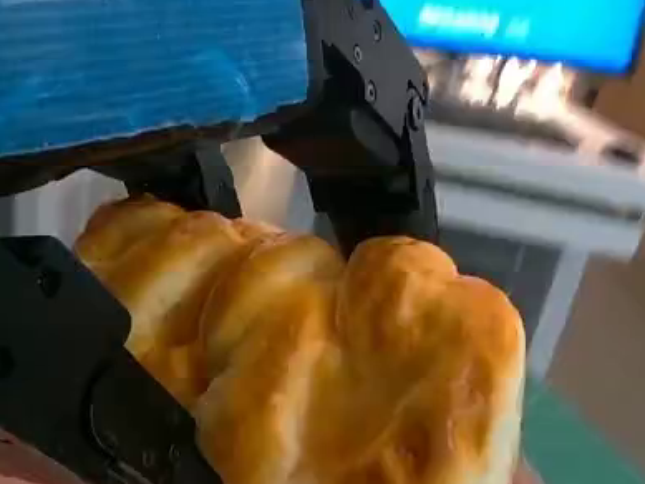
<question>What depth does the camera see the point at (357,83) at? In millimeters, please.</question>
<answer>115 mm.</answer>
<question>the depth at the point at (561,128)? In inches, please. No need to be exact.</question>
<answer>Roughly 45 in from the viewpoint.</answer>
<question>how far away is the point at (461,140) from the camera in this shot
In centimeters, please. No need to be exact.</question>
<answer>The point at (461,140) sits about 100 cm away.</answer>
